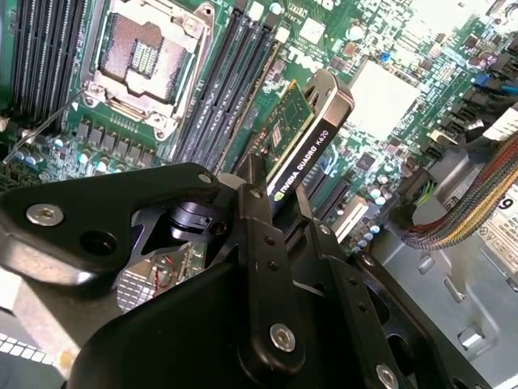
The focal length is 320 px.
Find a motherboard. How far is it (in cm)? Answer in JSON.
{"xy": [186, 80], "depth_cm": 22.5}
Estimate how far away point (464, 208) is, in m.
0.185
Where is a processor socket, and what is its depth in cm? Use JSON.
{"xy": [150, 57], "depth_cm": 21.8}
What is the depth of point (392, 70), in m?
0.220
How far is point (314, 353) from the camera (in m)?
0.071
